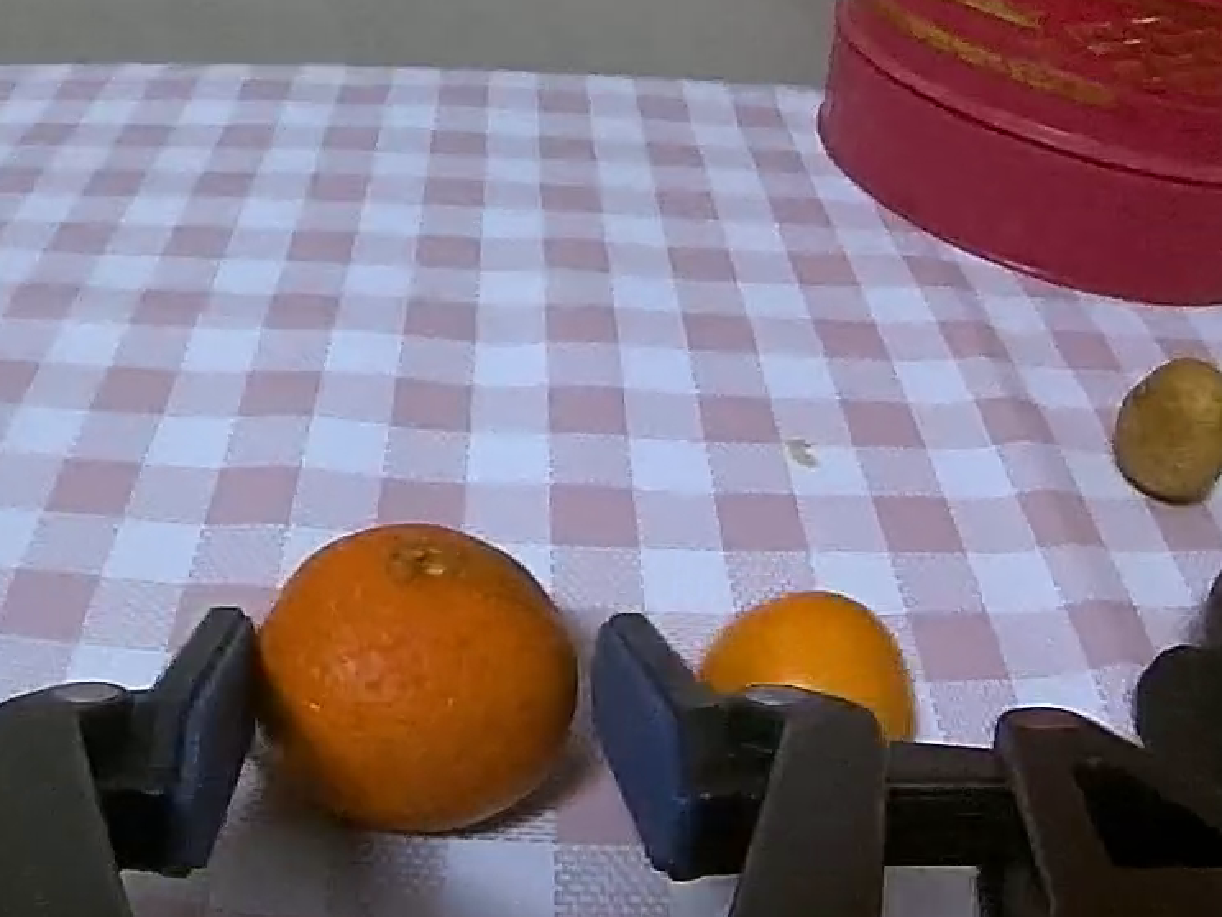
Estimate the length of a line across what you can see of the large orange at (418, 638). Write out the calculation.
Actual size ≈ 4.0 cm
Edges: (418, 525), (418, 834)
Apparent size = 834 - 525 = 309 px
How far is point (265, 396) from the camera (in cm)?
23.7
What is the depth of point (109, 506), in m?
0.210
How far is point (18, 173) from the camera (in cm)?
32.0
